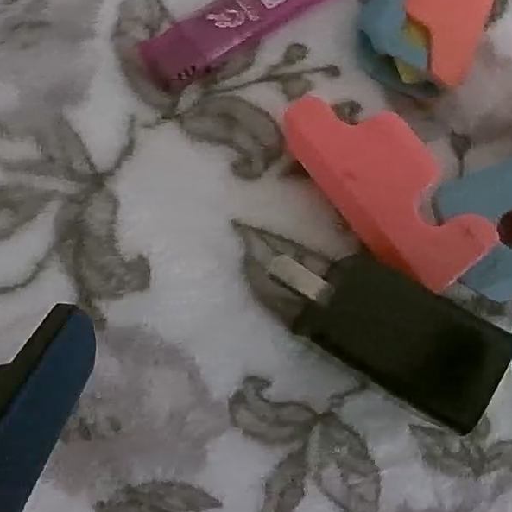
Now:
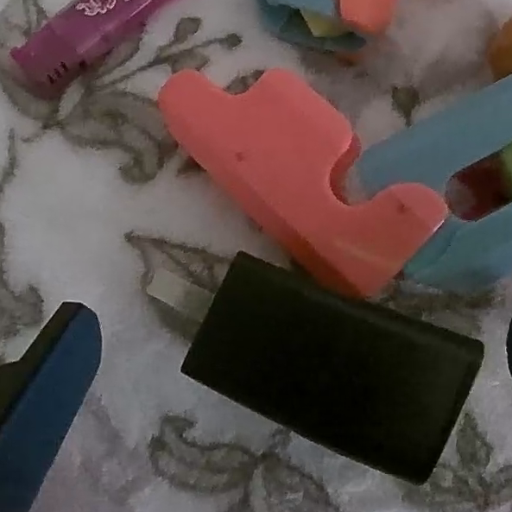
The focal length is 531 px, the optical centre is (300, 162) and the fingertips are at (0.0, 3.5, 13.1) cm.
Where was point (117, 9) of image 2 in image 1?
[245, 26]
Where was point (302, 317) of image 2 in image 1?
[404, 302]
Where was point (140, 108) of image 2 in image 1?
[252, 115]
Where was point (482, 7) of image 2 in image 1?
out of view
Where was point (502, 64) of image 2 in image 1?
out of view
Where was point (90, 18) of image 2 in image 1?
[219, 29]
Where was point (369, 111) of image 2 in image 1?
[432, 150]
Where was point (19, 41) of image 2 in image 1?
[141, 33]
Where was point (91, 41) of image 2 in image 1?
[219, 51]
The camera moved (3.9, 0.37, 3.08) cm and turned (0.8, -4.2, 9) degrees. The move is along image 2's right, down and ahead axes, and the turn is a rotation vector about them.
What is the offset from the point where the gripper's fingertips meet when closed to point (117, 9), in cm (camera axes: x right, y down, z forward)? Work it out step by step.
Same point in image 1: (245, 26)
Lens distortion: noticeable, but triangulation still works here
Corrected for the turn = (245, 26) rotated by (-0.8, 4.2, -9) degrees = (264, 42)
Disparity in x = 264 - 117 = 147 px
Pixels from centre = 264 - 300 = -36 px
Depth = (focal length · move right - pixels from centre · move ahead) / disparity = (531 · 3.9 - (-36) · 3.08) / 147 = (2070.9 - (-110.88)) / 147 = 2181.78 / 147 = 14.8 cm
Right of the camera ≈ -5.5 cm
Down from the camera ≈ -4.6 cm
Offset = (right, down, depth) - fingertips = (-5.5, -4.6, 14.8) - (0.0, 3.5, 13.1) = (-5.5, -8.1, 1.7) cm
Would the fingertips close on that exact spot? no
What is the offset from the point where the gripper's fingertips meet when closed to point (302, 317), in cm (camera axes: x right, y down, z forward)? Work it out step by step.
Same point in image 1: (404, 302)
Lens distortion: small
Corrected for the turn = (404, 302) rotated by (-0.8, 4.2, -9) degrees = (467, 291)
Disparity in x = 467 - 302 = 165 px
Pixels from centre = 467 - 300 = 167 px
Depth = (focal length · move right - pixels from centre · move ahead) / disparity = (531 · 3.9 - 167 · 3.08) / 165 = (2070.9 - 514.36) / 165 = 1556.54 / 165 = 9.4 cm
Right of the camera = (x - centre x) · depth / focal length = (302 - 300) · 9.4 / 531 = 0.0 cm
Down from the camera = (y - centre y) · depth / focal length = (317 - 162) · 9.4 / 531 = 2.7 cm
Offset = (right, down, depth) - fingertips = (0.0, 2.7, 9.4) - (0.0, 3.5, 13.1) = (0.0, -0.8, -3.7) cm
Would the fingertips close on that exact spot? maybe
